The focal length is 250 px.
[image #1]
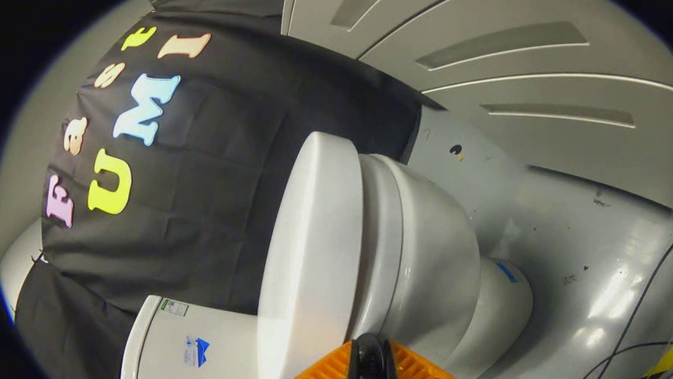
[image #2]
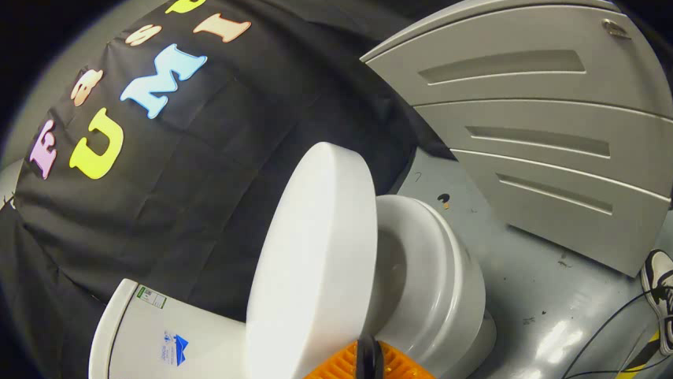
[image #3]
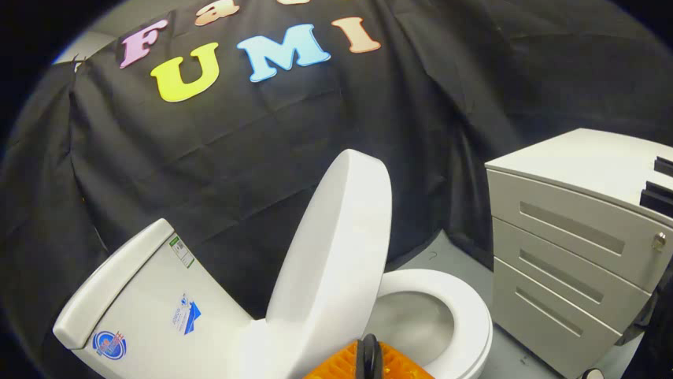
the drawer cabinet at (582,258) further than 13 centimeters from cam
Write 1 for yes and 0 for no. 1
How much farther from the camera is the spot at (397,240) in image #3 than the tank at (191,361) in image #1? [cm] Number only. 96.1
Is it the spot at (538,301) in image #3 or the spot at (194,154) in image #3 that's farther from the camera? spot at (194,154) in image #3
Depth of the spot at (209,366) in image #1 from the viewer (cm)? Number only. 30.6
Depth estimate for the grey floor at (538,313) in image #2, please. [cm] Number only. 33.2
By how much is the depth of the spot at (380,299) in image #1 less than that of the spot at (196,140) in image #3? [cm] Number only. 79.1
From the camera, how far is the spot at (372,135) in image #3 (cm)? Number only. 110.6
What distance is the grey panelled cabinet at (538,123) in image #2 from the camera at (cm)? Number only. 20.5
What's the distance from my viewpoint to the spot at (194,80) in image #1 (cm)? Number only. 83.0
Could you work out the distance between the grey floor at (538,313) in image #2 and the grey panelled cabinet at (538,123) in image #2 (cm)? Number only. 44.1
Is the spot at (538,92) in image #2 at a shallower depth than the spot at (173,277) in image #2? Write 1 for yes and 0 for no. 1
